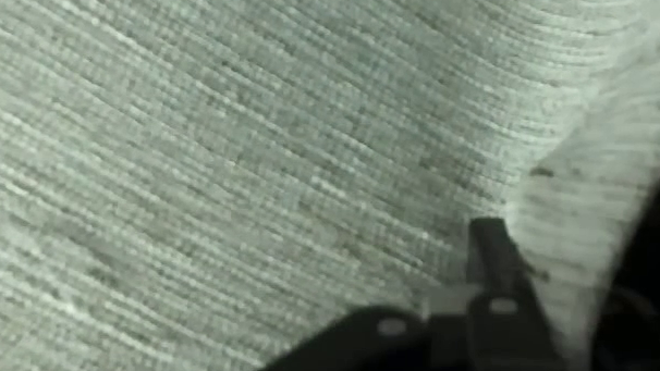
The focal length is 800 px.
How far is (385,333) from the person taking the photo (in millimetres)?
118

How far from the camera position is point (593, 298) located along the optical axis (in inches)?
5.01

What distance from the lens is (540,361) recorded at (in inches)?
4.16

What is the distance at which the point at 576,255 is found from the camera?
5.45 inches

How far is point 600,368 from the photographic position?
113 millimetres
